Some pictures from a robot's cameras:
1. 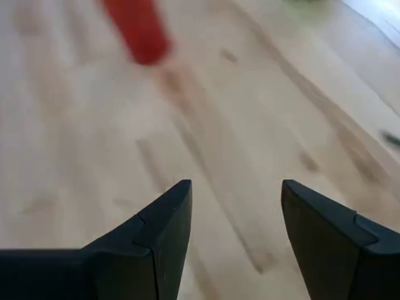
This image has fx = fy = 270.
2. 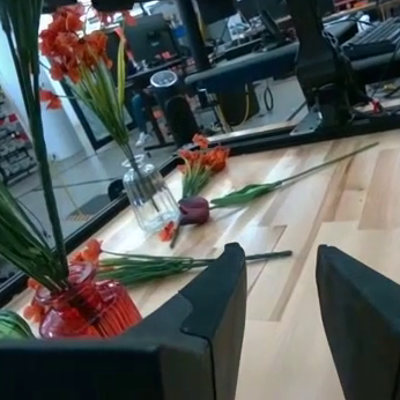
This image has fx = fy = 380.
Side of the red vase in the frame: left.
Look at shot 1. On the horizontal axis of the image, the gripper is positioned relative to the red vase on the right.
